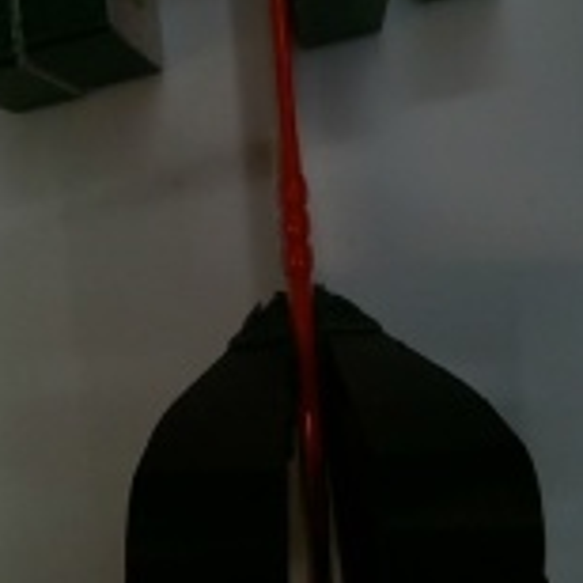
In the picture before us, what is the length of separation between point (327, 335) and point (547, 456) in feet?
0.251

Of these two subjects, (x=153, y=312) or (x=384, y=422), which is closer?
(x=384, y=422)

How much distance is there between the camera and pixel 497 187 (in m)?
0.149

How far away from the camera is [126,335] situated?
158 millimetres

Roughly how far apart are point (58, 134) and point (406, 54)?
0.095 metres

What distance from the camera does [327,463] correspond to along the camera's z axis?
0.366 feet

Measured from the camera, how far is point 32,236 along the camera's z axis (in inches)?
6.34

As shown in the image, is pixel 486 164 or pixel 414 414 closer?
pixel 414 414

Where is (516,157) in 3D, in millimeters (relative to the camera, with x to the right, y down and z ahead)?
(57, -25, 149)

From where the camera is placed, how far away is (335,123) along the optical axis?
15.2cm

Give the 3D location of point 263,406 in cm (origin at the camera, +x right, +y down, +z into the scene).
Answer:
(-0.4, 1.3, 8.8)

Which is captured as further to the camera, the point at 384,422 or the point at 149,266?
the point at 149,266

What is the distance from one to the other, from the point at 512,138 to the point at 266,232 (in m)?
0.064

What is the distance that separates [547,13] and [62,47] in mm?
116

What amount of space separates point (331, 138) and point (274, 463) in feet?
0.293

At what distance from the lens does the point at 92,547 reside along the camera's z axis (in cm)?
16.0

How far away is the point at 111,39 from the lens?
0.122m

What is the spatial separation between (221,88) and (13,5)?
52 millimetres

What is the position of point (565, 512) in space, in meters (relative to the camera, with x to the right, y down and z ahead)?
(0.069, 0.041, 0.153)

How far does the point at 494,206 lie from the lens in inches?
5.90

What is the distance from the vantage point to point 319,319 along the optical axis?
0.378ft
